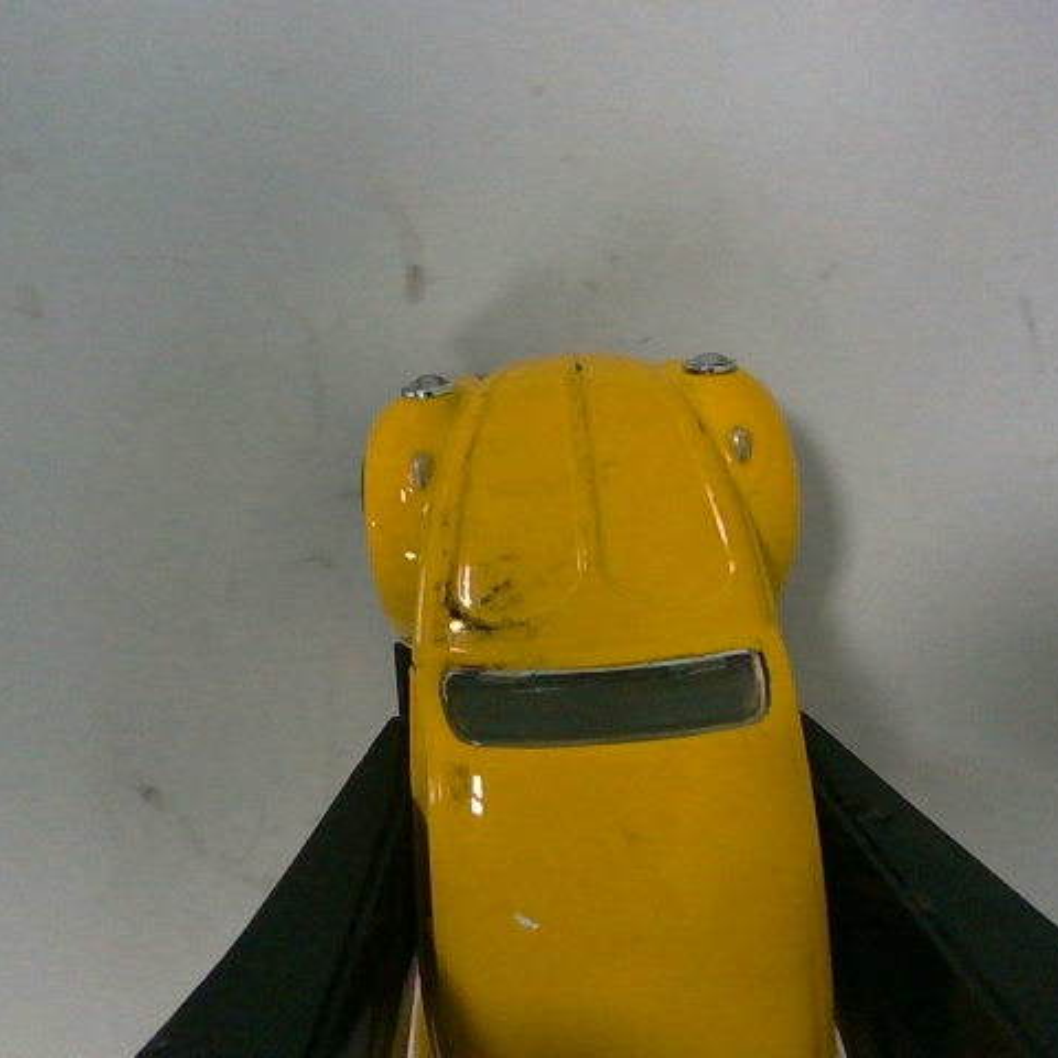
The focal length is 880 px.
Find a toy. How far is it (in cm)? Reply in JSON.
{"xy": [600, 730], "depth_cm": 7.8}
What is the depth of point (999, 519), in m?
0.114
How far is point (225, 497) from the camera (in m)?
0.114
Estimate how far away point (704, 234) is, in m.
0.118
